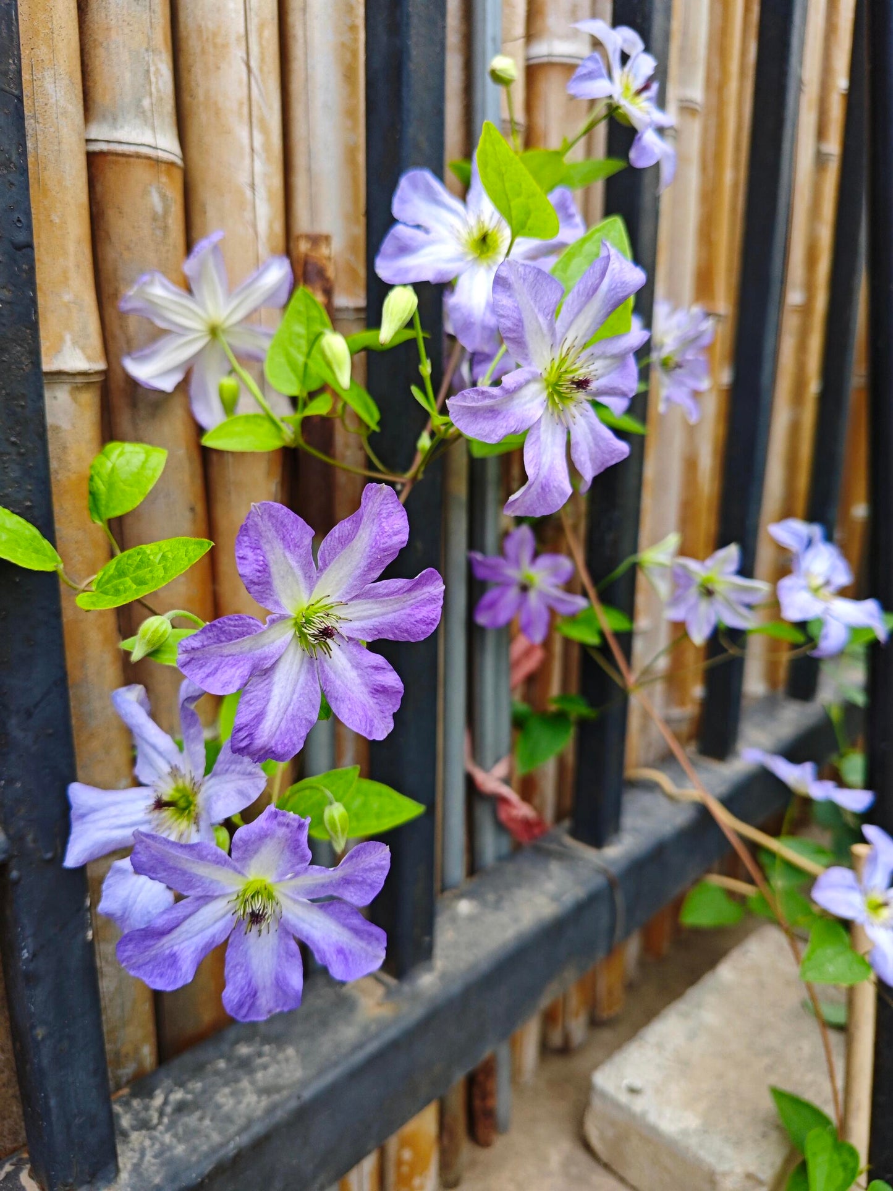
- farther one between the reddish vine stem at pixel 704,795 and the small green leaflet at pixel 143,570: the reddish vine stem
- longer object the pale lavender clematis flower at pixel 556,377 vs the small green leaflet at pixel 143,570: the pale lavender clematis flower
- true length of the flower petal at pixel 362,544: 3.1cm
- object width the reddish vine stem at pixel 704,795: 0.3cm
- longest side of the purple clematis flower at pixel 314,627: 7.2cm
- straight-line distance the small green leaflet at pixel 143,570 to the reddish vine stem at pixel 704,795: 29.6cm
